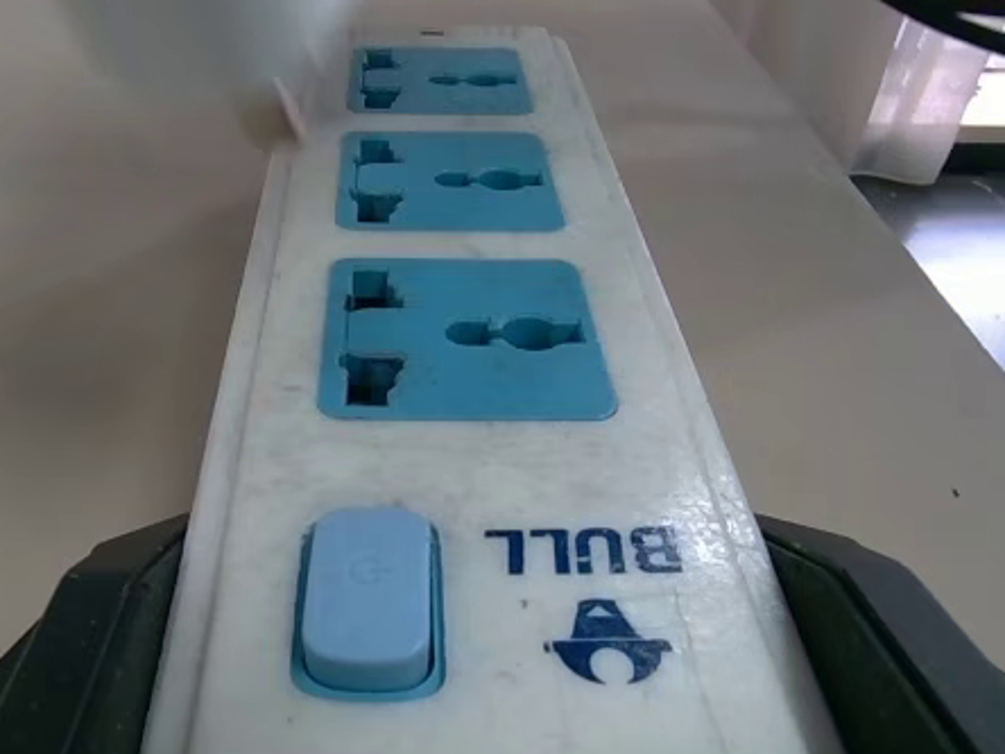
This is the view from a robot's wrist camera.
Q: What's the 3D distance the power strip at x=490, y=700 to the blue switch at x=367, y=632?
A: 11 millimeters
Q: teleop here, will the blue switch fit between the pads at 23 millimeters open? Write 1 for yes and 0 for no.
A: 1
